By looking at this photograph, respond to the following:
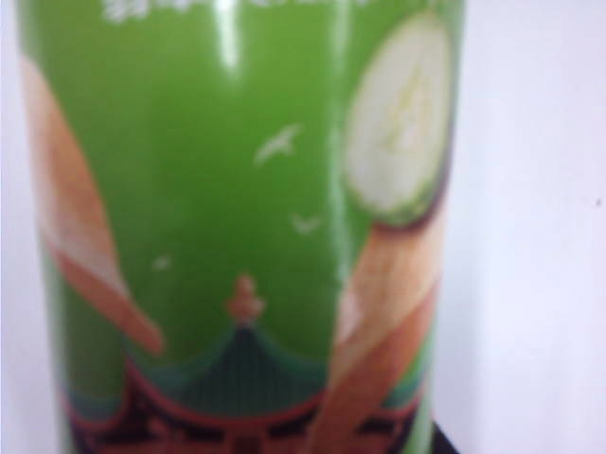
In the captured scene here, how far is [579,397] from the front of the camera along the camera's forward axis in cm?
12.8

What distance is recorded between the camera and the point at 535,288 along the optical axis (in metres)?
0.121

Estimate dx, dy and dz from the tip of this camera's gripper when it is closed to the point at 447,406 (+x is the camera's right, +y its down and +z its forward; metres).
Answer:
(0.049, 0.015, 0.032)

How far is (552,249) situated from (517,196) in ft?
0.060

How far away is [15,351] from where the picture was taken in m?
0.121

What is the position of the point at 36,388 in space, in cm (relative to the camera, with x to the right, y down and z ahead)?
(-7.8, 4.5, 12.2)

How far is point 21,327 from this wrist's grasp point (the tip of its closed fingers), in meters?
0.075

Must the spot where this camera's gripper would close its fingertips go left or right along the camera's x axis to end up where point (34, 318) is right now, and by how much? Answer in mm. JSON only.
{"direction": "left", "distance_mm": 66}

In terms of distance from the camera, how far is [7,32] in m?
0.105

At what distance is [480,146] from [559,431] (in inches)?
3.55

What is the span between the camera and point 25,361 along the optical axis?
0.396 ft

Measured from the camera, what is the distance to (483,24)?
4.22 inches

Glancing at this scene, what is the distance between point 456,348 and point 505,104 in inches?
2.68

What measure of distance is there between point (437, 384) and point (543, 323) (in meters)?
0.034

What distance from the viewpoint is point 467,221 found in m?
0.116

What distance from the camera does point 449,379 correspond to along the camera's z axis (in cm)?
12.6

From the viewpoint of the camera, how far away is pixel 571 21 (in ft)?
0.353

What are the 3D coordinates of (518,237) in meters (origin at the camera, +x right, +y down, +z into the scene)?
(0.057, 0.003, 0.118)

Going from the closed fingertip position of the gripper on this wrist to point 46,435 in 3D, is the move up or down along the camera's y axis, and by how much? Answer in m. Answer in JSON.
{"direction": "down", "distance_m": 0.022}

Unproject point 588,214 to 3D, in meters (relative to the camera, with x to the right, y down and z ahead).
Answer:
(0.075, -0.004, 0.117)

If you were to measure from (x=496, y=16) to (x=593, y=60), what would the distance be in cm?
2.8

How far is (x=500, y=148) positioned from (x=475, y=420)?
80 mm
